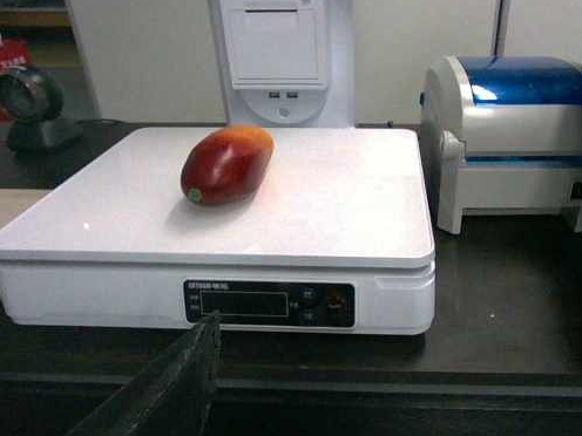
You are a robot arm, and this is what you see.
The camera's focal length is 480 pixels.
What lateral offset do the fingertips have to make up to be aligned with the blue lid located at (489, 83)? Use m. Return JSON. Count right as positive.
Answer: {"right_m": 0.116}
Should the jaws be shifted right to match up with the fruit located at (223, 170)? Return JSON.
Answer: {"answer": false}
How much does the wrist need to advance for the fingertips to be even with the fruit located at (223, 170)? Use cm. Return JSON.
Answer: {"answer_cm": 27.3}
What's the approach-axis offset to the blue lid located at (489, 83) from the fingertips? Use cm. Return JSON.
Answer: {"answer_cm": 42.1}
